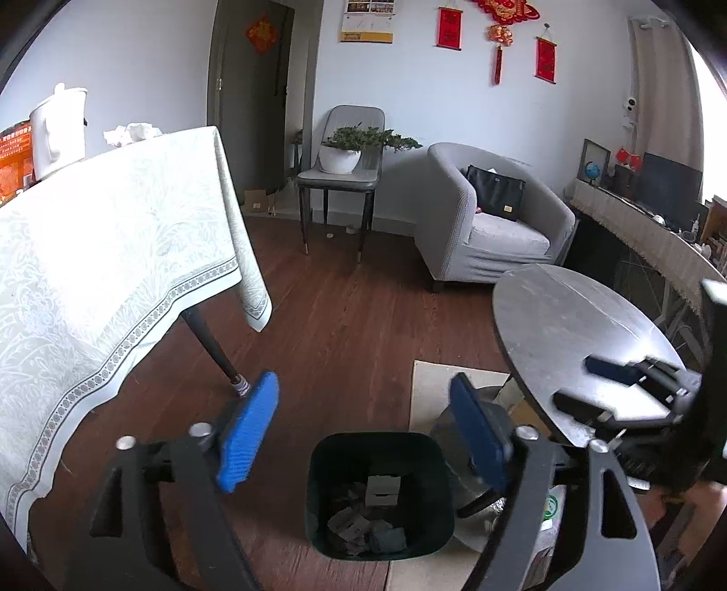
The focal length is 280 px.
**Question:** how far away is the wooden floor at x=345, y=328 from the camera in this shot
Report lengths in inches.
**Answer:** 41.2 inches

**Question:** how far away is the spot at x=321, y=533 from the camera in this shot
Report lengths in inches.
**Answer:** 16.9 inches

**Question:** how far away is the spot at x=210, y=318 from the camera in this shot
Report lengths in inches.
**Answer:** 40.2 inches

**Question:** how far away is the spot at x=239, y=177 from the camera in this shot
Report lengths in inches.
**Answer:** 80.0 inches

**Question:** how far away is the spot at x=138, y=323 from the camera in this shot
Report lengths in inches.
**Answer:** 11.5 inches

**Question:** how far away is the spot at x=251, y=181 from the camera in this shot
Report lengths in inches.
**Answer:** 86.0 inches

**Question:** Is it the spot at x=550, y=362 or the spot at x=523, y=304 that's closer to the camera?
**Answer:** the spot at x=550, y=362

